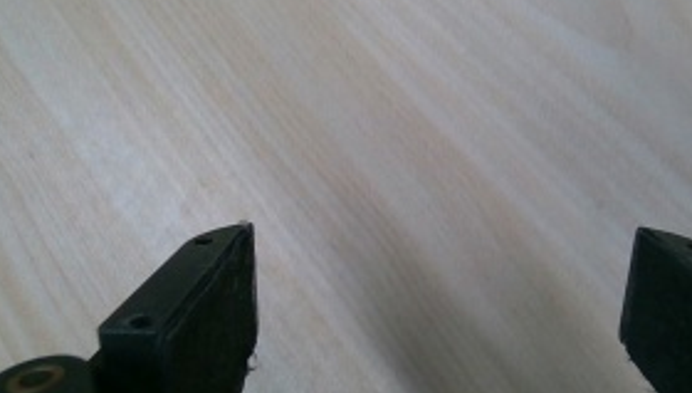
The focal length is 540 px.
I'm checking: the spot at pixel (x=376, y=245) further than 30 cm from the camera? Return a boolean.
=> False
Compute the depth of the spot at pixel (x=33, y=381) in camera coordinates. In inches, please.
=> 2.6
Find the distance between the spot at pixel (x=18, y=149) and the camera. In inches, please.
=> 6.3
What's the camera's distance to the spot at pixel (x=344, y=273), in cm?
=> 13.7
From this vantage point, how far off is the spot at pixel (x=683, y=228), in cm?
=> 12.3
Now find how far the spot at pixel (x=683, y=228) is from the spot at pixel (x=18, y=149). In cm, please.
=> 17.9
